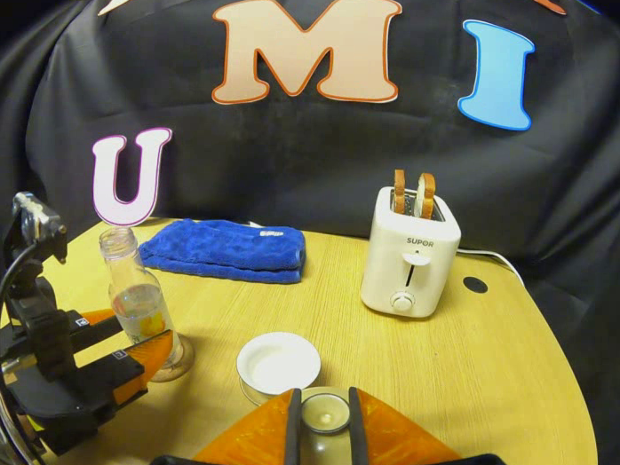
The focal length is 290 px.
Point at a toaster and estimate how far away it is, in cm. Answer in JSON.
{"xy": [414, 244], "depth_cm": 36.7}
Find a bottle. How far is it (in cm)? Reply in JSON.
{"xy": [133, 288], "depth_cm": 23.7}
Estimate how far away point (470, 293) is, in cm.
51.2
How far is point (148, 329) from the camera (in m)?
0.254
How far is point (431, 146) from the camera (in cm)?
51.2
